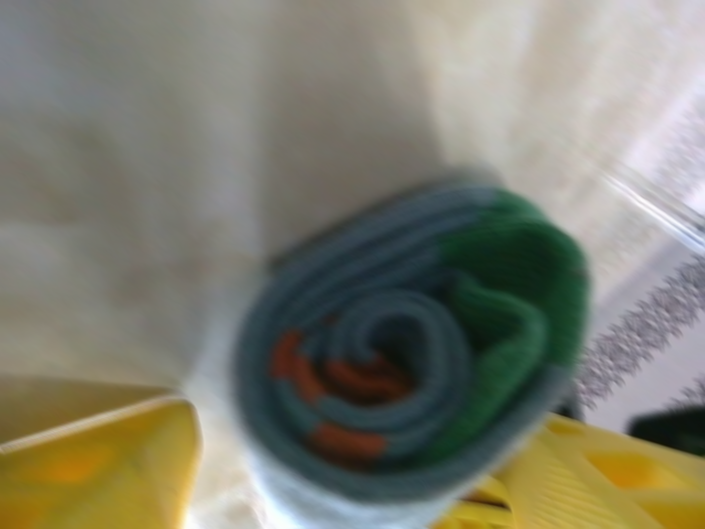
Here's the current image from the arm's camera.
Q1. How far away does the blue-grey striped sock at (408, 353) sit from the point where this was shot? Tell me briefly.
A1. 8.3 cm, roughly.

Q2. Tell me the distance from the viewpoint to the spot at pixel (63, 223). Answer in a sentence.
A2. The spot at pixel (63, 223) sits about 4.8 cm away.

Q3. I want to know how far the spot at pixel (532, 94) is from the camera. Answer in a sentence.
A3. The spot at pixel (532, 94) sits about 8.9 cm away.

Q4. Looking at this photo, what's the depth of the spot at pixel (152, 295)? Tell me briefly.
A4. About 6.5 cm.

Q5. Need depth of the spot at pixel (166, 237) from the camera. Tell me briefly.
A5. 5.8 cm from the camera.

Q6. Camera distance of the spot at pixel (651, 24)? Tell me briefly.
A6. Roughly 10.0 cm.

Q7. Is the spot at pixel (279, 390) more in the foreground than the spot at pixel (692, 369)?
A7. Yes.

